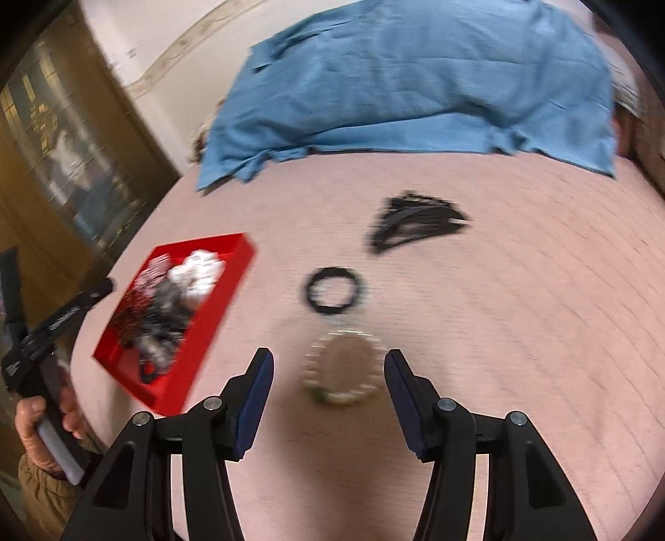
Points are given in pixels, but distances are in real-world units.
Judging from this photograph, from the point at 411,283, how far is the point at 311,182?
0.27 m

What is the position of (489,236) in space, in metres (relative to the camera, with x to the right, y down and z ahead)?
(0.170, -0.053, 0.228)

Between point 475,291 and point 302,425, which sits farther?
point 475,291

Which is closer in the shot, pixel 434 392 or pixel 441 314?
pixel 434 392

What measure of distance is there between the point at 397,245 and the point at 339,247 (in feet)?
0.22

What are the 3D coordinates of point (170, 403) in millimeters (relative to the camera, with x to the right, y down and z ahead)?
(-154, 113, 196)

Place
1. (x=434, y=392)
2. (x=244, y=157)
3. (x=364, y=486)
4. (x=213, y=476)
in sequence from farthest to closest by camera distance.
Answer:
(x=244, y=157) → (x=364, y=486) → (x=434, y=392) → (x=213, y=476)

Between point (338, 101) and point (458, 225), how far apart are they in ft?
1.14

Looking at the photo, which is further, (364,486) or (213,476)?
(364,486)

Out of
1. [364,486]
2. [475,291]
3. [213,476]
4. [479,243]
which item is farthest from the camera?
[479,243]

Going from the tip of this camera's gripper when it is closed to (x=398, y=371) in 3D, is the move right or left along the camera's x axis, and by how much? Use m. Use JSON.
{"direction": "right", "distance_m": 0.027}

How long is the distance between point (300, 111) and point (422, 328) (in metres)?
0.47

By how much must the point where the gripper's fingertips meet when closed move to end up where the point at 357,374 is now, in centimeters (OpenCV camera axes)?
(2.2, 3.3, 6.5)

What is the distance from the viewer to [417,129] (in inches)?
14.71

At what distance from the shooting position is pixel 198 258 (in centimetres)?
31.0

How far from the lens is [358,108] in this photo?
15.52 inches

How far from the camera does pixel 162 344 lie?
231 millimetres

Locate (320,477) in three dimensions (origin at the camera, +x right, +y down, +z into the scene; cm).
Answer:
(-0.6, 13.7, 14.7)

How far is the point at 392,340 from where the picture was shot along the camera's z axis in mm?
203

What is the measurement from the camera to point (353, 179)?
0.37m

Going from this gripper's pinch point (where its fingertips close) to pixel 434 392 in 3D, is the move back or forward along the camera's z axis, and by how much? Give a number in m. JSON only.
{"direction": "back", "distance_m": 0.048}

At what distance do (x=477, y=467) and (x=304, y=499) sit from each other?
12.4 cm

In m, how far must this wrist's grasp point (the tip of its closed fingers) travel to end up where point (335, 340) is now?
0.09

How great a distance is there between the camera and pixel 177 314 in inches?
9.09

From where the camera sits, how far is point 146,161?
876 millimetres

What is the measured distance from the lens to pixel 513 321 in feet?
0.56

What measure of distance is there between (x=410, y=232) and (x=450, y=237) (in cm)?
4.5
